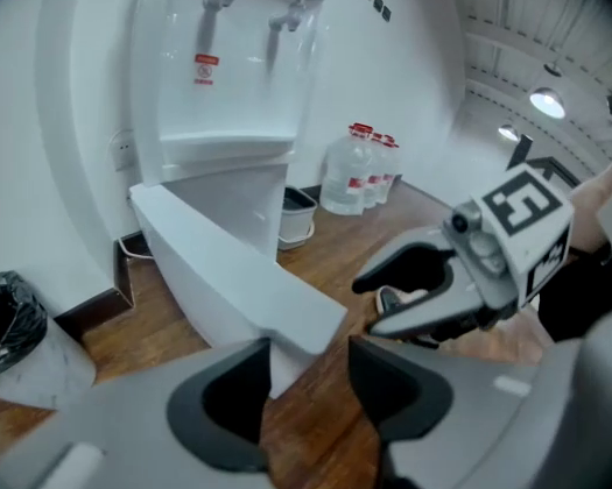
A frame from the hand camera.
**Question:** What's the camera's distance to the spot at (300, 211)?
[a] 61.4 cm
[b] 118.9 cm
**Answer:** a

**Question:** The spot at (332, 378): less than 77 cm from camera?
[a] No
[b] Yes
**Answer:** b

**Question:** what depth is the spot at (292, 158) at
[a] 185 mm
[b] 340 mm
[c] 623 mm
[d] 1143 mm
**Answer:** b

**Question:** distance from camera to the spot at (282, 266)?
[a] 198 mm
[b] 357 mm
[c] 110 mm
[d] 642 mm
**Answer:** d

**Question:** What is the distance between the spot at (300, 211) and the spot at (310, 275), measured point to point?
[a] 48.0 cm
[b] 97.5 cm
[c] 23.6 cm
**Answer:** c

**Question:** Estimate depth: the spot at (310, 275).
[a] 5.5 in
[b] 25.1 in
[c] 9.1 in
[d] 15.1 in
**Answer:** b

